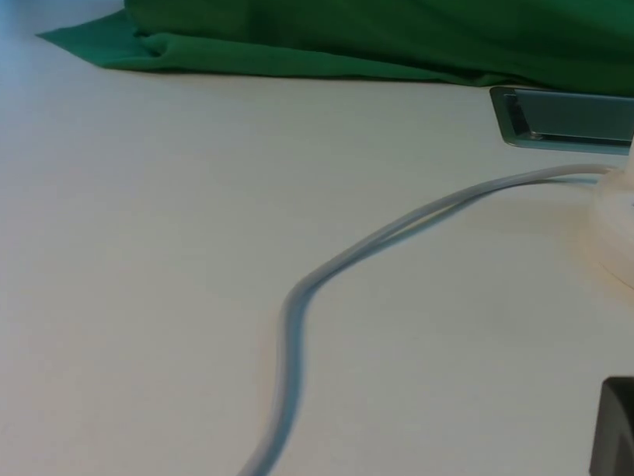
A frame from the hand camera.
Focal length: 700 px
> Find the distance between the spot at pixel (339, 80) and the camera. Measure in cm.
62
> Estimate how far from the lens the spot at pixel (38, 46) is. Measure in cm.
66
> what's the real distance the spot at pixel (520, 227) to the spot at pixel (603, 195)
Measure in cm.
5
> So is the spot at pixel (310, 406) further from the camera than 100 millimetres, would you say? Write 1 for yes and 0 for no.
1
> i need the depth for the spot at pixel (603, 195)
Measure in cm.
40
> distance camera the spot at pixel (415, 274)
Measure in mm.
381
